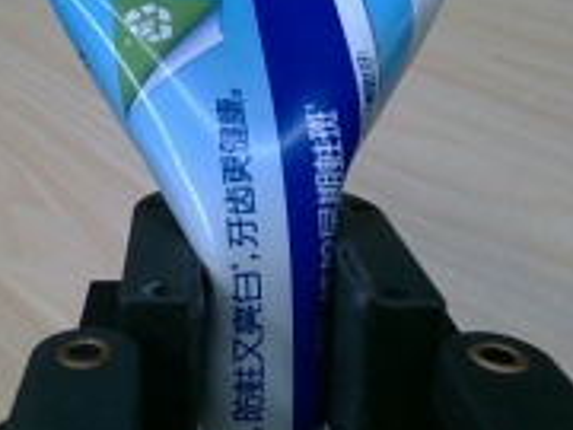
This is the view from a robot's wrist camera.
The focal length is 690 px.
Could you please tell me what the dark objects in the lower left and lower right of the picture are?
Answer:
Black gripper jaws
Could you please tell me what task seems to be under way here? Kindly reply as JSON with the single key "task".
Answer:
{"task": "gripping a toothpaste tube"}
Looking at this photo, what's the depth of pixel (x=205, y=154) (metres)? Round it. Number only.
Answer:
0.08
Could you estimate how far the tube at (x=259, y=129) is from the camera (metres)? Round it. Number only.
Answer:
0.08
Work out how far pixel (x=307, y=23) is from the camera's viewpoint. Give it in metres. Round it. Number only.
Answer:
0.08
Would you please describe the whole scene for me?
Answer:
A blue and white tube with Chinese writing is held between two black gripper jaws. There is a green patch with a white recycling symbol near the top of the tube. Behind it is a pale surface with a wood-grain look.
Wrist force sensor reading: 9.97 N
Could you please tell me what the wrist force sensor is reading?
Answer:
The wrist force sensor is reading 9.97 N.
